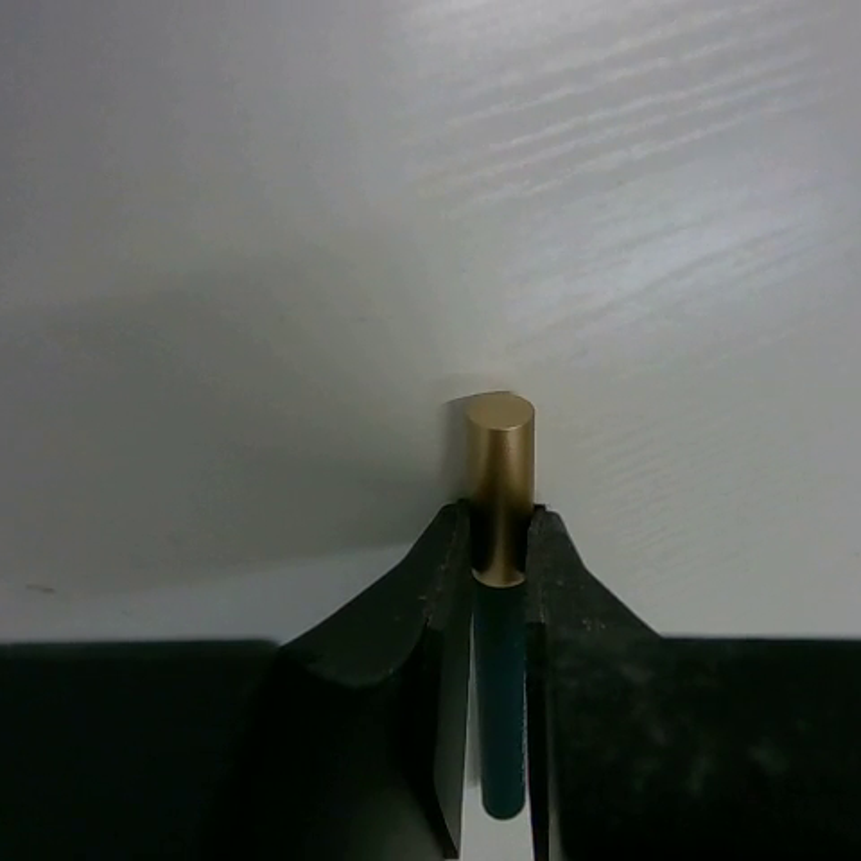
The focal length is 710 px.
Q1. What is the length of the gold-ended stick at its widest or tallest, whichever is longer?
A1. I make the gold-ended stick about 41 millimeters.

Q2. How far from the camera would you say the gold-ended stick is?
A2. 134 millimeters or so.

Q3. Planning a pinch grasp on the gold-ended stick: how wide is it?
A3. Approximately 13 millimeters.

